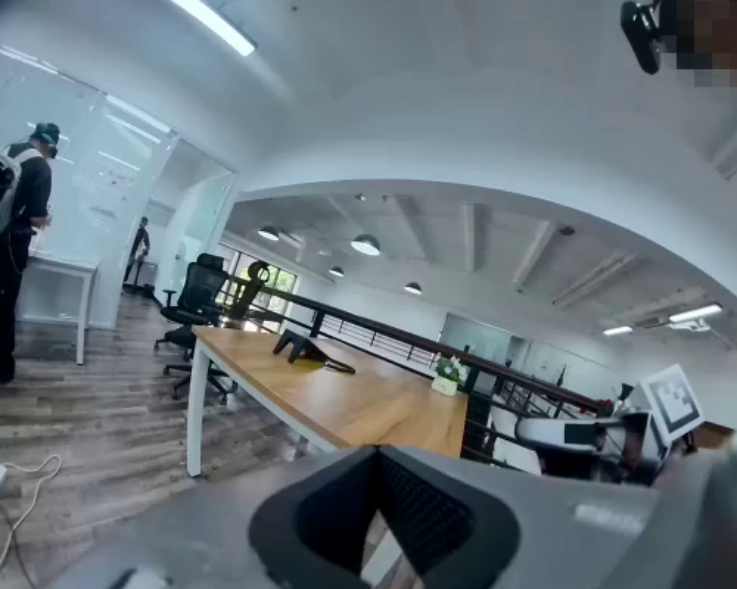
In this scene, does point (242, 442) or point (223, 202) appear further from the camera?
point (223, 202)

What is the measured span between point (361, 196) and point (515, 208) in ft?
9.013

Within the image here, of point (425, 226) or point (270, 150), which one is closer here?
point (270, 150)

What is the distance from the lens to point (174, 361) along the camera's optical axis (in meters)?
1.743

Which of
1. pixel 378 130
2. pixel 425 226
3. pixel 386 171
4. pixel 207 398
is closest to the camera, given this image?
pixel 207 398

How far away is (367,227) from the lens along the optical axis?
19.037ft

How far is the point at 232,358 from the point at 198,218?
3535mm

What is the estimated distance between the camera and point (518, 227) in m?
3.947

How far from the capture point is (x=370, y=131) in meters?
2.142

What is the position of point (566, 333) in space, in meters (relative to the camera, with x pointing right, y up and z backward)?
(5.302, -0.846, -4.721)

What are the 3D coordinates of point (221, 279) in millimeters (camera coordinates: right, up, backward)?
(-1789, 237, -2476)

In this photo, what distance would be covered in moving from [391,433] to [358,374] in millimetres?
433

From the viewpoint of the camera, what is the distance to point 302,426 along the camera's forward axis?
42.1 centimetres

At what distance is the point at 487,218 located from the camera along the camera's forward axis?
416.7cm

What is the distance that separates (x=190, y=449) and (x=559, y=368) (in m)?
7.272

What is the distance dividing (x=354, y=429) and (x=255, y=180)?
3474 mm

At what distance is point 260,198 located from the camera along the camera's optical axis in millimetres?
3021

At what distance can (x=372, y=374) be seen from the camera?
37.42 inches

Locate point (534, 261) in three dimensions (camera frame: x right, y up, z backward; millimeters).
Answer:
(3652, 849, -4326)

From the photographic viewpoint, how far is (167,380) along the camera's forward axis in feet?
4.528

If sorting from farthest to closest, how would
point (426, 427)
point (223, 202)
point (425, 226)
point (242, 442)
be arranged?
point (425, 226)
point (223, 202)
point (242, 442)
point (426, 427)

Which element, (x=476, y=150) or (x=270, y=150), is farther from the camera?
(x=270, y=150)

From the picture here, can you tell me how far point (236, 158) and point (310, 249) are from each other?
372.1cm
